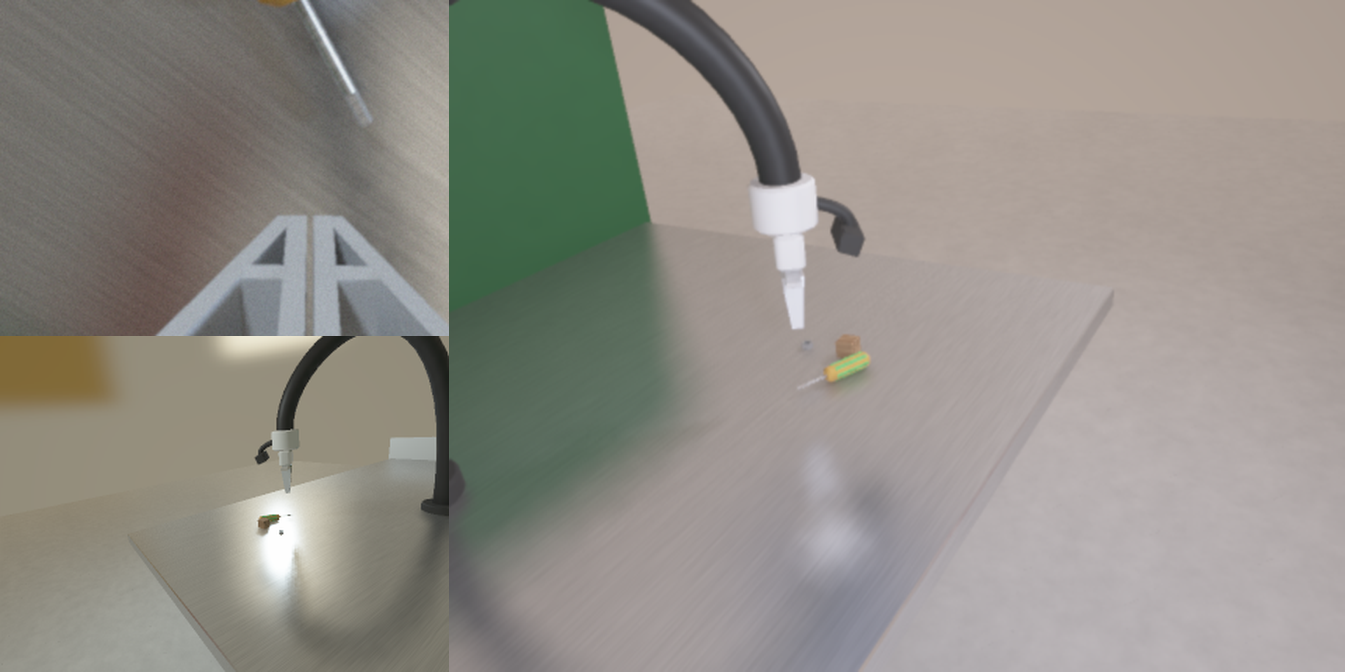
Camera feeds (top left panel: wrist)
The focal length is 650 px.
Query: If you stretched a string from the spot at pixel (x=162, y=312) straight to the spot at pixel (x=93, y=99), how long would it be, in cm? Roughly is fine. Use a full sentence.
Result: The segment joining the spot at pixel (x=162, y=312) and the spot at pixel (x=93, y=99) has a length of 7 centimeters.
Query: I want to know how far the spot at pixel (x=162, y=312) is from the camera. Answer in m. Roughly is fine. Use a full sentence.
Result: In this image, the depth of the spot at pixel (x=162, y=312) is roughly 0.21 meters.
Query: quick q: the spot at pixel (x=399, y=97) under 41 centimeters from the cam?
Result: yes
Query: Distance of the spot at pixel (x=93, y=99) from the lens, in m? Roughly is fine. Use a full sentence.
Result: Looking through the camera, the spot at pixel (x=93, y=99) is about 0.18 meters away.
